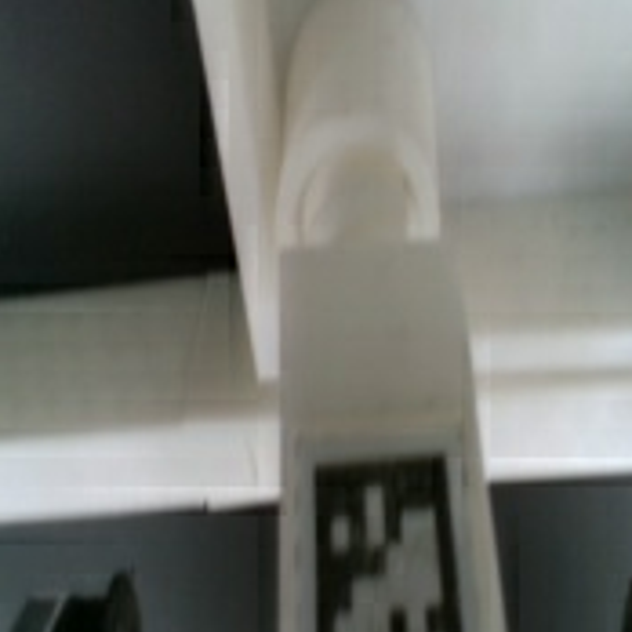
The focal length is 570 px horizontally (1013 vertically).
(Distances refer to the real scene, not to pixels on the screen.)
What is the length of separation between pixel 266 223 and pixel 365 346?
4.2cm

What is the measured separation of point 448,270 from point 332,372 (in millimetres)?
24

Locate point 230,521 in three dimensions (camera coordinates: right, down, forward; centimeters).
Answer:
(-3.3, 4.5, 22.5)

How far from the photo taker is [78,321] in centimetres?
17.2

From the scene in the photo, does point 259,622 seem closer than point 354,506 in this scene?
No

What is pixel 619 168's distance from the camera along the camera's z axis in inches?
5.52

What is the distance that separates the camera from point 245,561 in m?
0.24

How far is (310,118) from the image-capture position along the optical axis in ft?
0.39

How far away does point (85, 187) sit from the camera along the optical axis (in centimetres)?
15.8

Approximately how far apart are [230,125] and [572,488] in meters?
0.15

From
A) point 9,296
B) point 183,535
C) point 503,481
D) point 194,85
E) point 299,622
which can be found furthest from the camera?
point 183,535

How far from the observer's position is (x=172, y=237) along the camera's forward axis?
6.42 inches

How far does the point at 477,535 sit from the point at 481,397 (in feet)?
0.19

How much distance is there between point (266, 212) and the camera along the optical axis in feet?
0.42

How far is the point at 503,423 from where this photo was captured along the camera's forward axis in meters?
0.14

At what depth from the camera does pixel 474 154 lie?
14.2cm

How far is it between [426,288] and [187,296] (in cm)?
8.9

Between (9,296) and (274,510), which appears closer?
(9,296)

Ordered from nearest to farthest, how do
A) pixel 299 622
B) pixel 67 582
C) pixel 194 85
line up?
pixel 299 622
pixel 194 85
pixel 67 582

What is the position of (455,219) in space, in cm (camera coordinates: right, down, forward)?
(3.7, -1.4, 14.9)

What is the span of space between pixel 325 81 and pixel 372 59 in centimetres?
1.0

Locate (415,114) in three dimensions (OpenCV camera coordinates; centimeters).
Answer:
(2.1, -2.3, 11.7)

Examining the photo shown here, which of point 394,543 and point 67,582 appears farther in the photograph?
point 67,582
